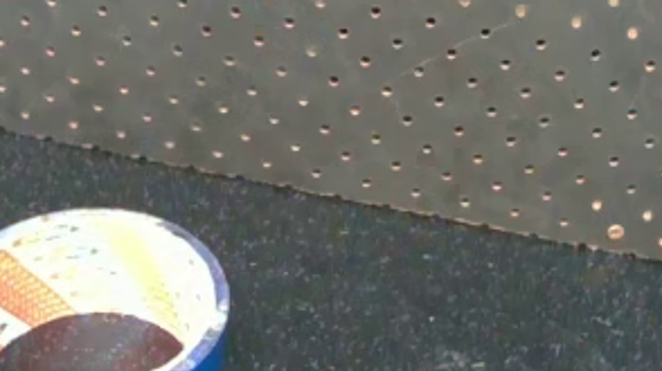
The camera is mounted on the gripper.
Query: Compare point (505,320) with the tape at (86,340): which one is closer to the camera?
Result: Going with the tape at (86,340).
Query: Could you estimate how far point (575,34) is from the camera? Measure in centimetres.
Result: The camera is 33.0 cm from point (575,34).
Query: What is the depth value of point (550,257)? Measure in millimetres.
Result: It's 378 mm away.
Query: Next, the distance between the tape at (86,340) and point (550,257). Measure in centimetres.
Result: Close to 22.4 cm.
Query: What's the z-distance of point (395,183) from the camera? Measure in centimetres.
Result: Looks like 37.9 cm.
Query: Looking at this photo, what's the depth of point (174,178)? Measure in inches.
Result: I'd estimate 14.9 in.
